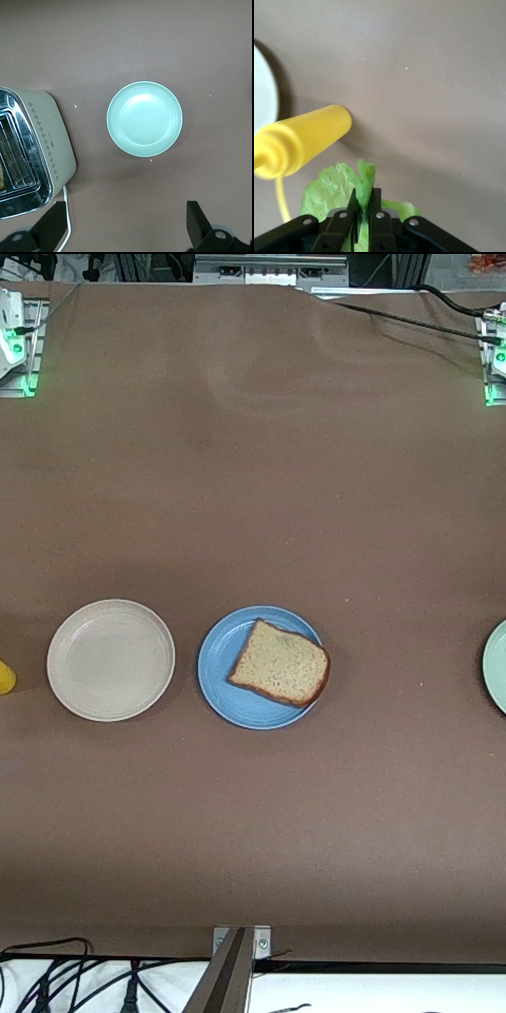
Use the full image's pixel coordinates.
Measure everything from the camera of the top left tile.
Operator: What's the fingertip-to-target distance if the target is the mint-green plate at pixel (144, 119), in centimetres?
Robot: About 39.7cm.
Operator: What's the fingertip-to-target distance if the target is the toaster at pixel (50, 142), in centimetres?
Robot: About 32.4cm.
